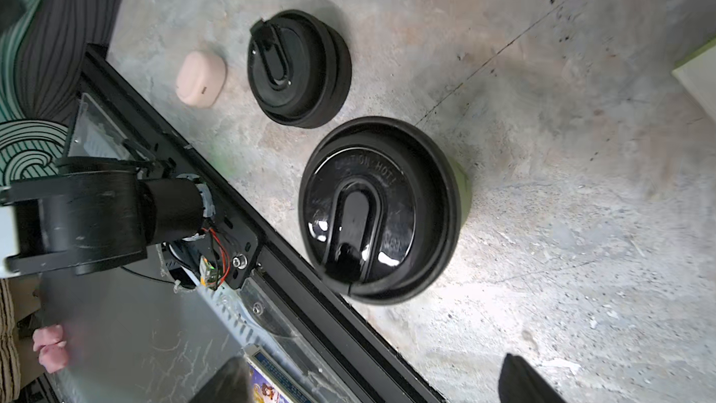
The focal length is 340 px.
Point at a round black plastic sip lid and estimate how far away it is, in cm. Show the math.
Pixel: (377, 193)
Opposite edges: (299, 210), (460, 210)
Apparent span = 460 - 299 = 161 px
Real span ~ 7.9 cm
Distance from the camera = focal length * real span / apparent span = 340 * 7.9 / 161 = 16.7 cm
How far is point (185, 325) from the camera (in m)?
0.42
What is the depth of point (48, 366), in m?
0.54
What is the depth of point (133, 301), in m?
0.47
